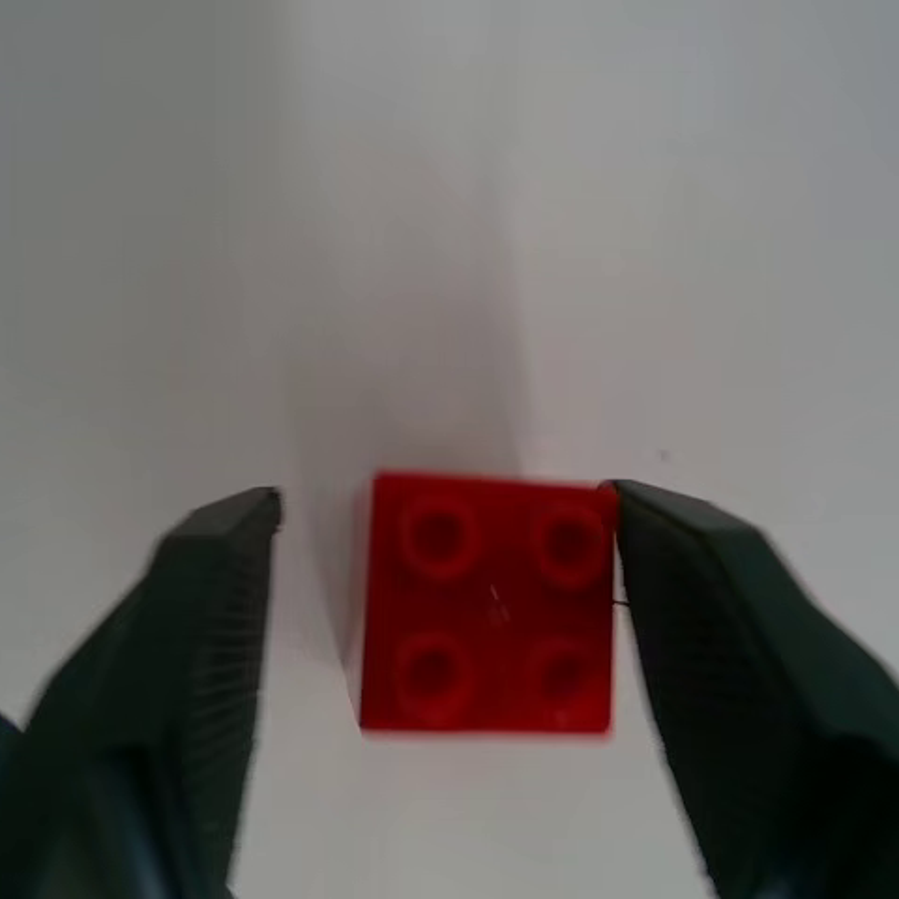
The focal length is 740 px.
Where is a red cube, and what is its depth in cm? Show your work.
Pixel: (487, 600)
Edges: (485, 732), (492, 477)
Apparent span = √((492 - 485)² + (732 - 477)²) = 255 px
Physical span ≈ 3.1 cm
Distance from the camera = focal length × physical span / apparent span = 740 × 3.1 / 255 = 9.0 cm
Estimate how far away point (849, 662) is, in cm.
6.3
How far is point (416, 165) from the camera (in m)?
0.130
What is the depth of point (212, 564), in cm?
7.4
